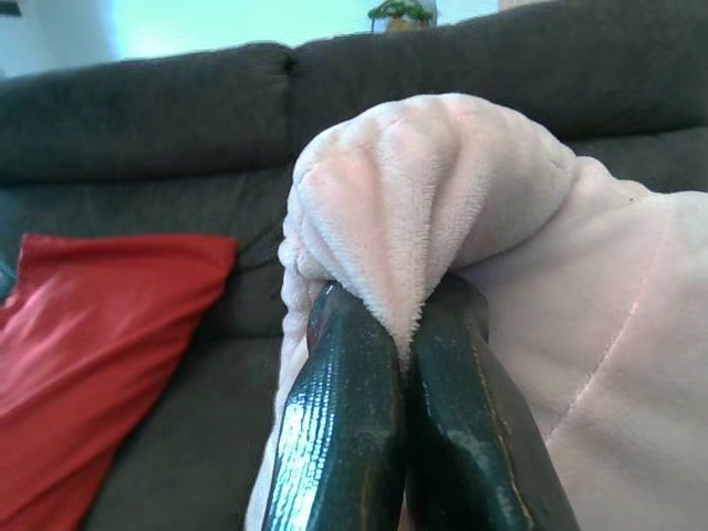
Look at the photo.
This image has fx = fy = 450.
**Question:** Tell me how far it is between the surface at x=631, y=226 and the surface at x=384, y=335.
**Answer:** 7.5 centimetres

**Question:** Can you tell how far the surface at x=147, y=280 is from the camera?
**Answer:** 77.2 centimetres

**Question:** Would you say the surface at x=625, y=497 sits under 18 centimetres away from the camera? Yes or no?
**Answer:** yes

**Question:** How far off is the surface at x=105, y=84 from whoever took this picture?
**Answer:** 84.0 centimetres

